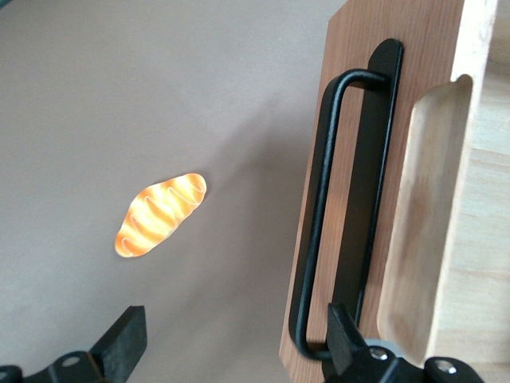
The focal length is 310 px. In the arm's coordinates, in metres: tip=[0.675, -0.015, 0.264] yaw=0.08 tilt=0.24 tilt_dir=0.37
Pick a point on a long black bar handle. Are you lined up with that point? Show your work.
Long black bar handle: pixel (369, 80)
Where the gripper would land: (204, 217)
Offset right in the picture: about 0.074 m
Offset up in the picture: about 0.113 m
Picture right, in the arm's axes = (cos(yaw), sin(yaw)) = (cos(0.08), sin(0.08)) = (0.997, 0.080)
Picture up, in the arm's axes = (-sin(yaw), cos(yaw)) = (-0.080, 0.997)
Move = offset right * picture right + offset up * picture up = 0.074 * (0.997, 0.080) + 0.113 * (-0.080, 0.997) = (0.065, 0.119) m
New position = tip + move = (0.675, -0.015) + (0.065, 0.119) = (0.740, 0.104) m
Distance to move = sqrt(0.065^2 + 0.119^2) = 0.136 m
Lined up (within 0.02 m)? 0.136 >= 0.02, so no
